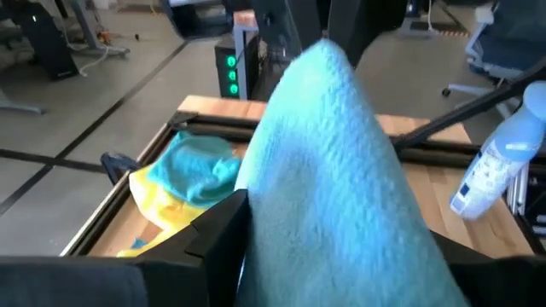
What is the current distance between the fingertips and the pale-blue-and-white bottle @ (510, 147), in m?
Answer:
0.437 m
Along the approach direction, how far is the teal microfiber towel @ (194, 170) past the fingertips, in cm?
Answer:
38.8 cm
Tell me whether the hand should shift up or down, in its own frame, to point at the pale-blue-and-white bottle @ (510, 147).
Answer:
down
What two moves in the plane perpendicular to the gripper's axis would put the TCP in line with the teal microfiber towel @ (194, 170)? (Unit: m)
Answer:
left by 0.166 m / down by 0.149 m
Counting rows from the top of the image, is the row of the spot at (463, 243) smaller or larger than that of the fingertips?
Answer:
larger
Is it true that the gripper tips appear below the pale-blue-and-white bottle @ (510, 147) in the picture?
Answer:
yes
